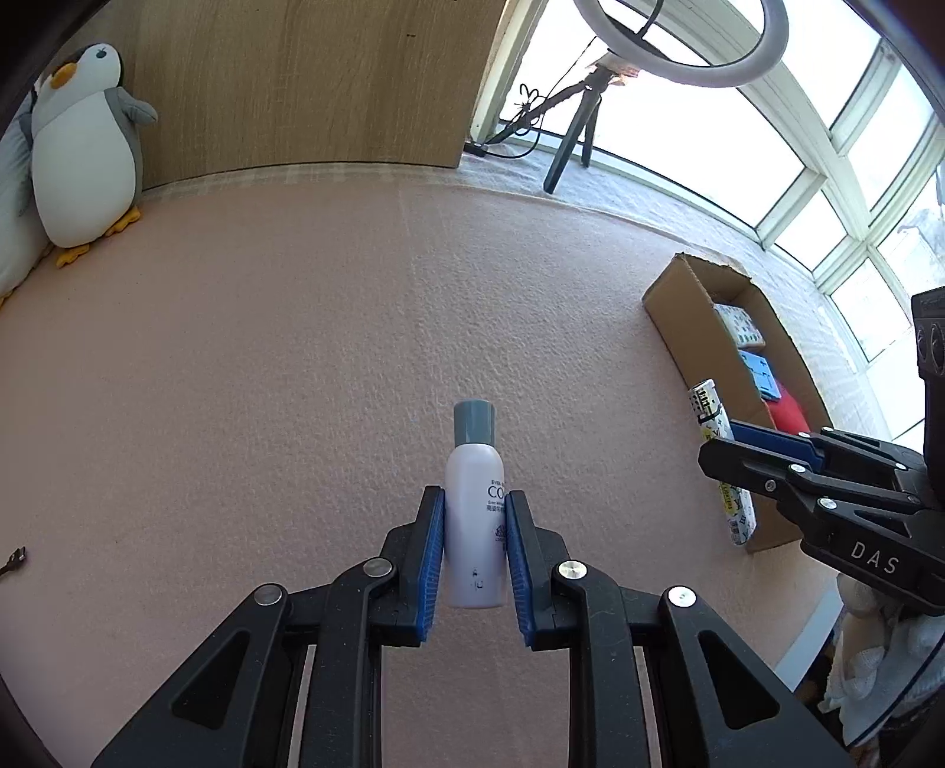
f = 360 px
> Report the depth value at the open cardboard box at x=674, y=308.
approximately 0.27 metres
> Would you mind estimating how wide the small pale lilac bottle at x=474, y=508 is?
approximately 0.02 metres
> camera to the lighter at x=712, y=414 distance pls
approximately 0.13 metres
